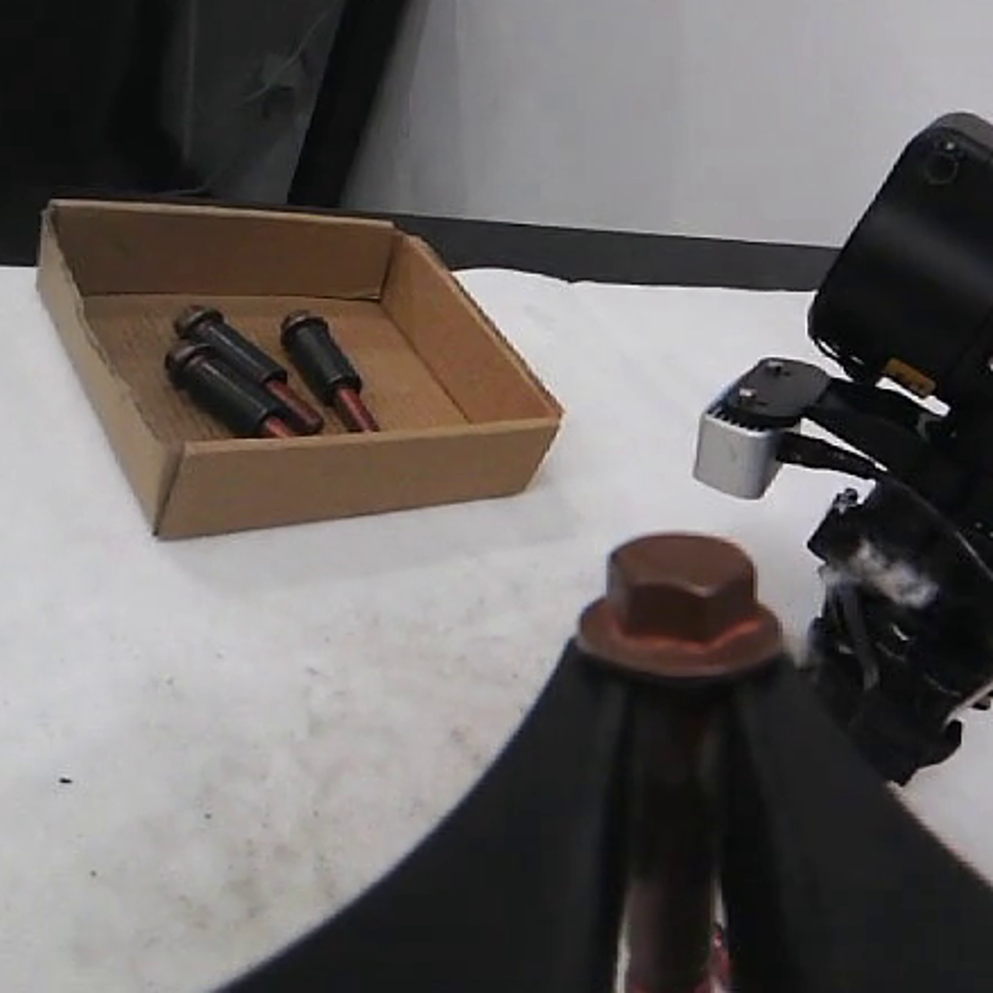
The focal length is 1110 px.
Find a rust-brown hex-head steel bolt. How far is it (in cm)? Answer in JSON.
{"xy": [681, 618], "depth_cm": 9.9}
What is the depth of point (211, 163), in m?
1.785
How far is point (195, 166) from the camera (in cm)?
183.4
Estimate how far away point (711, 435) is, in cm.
33.9
